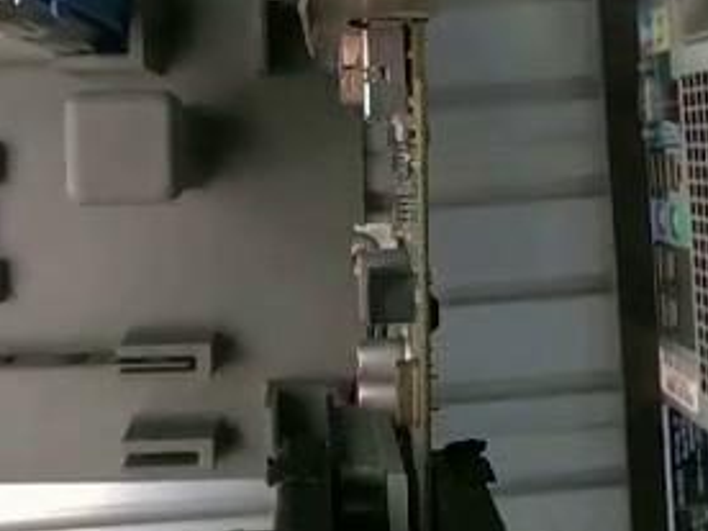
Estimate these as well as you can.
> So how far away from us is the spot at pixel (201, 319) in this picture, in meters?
0.40 m
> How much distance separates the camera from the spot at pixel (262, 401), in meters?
0.41 m
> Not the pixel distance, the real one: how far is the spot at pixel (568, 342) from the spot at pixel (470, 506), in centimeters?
29 cm
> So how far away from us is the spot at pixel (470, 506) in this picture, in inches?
5 in
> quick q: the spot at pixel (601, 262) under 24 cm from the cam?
no
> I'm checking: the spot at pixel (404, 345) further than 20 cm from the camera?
no
